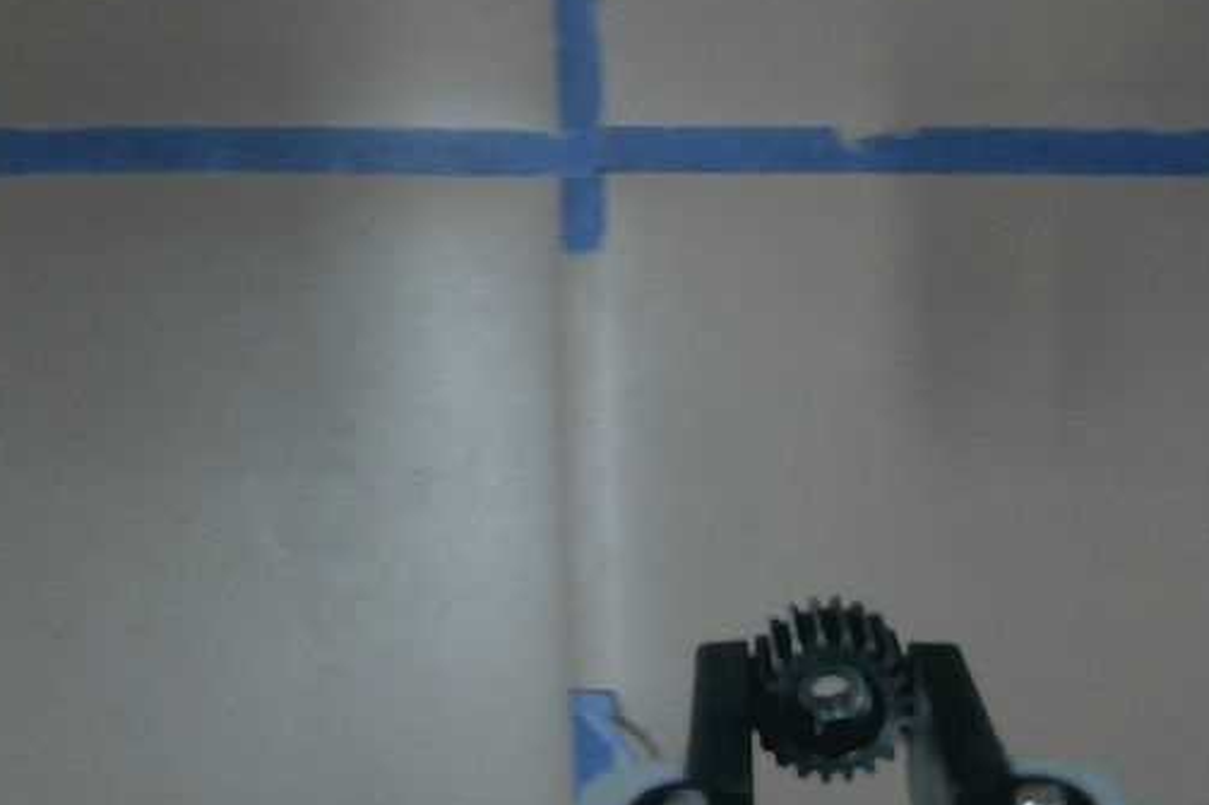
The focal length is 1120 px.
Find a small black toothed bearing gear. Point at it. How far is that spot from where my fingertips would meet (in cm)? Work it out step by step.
Where the fingertips would meet: pixel (827, 714), depth ~ 16.0 cm
Small black toothed bearing gear: pixel (832, 674), depth ~ 14.1 cm
Forward = object depth - fingertip depth = 14.1 - 16.0 = -1.9 cm
Right of the fingertips ~ -0.1 cm
Down from the fingertips ~ -1.2 cm
Straight-line distance = sqrt(forward**2 + right**2 + down**2) = sqrt((-1.9)**2 + (-0.1)**2 + (-1.2)**2) = 2.2 cm
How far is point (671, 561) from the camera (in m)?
0.253
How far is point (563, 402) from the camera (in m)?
0.248
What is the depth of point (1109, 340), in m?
0.244
